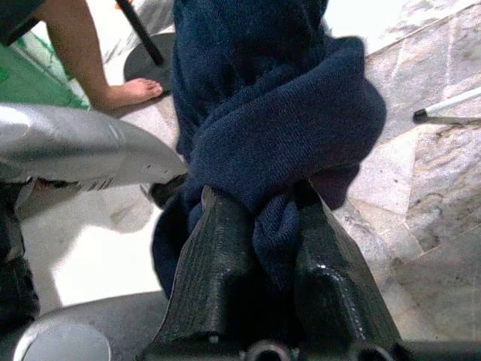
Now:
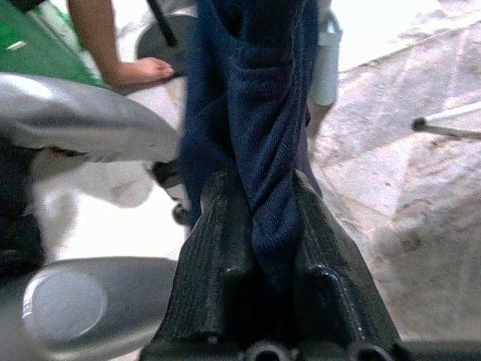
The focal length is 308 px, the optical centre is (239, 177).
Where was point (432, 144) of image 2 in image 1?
[436, 134]
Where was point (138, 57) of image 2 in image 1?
[127, 79]
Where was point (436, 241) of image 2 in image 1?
[455, 235]
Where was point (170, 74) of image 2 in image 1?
[160, 93]
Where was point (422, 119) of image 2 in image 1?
[423, 110]
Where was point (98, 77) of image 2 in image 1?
[87, 103]
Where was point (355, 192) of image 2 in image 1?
[363, 193]
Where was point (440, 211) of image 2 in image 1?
[454, 204]
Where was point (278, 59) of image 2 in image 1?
moved
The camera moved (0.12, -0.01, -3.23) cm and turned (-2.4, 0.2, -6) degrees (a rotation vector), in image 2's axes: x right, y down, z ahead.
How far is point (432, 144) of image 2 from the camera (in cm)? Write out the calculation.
Same point in image 1: (436, 134)
Lens distortion: small
Without the rotation = (436, 134) rotated by (2.4, -0.2, 6) degrees = (440, 142)
Disparity in x = 440 − 432 = 8 px, too small to triangulate
Estimated depth ≈ 88.6 cm
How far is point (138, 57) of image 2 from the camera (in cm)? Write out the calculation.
Same point in image 1: (127, 79)
Lens distortion: small
Without the rotation = (127, 79) rotated by (2.4, -0.2, 6) degrees = (136, 53)
Disparity in y = 53 − 57 = -4 px, too small to triangulate
Estimated depth ≈ 111.6 cm
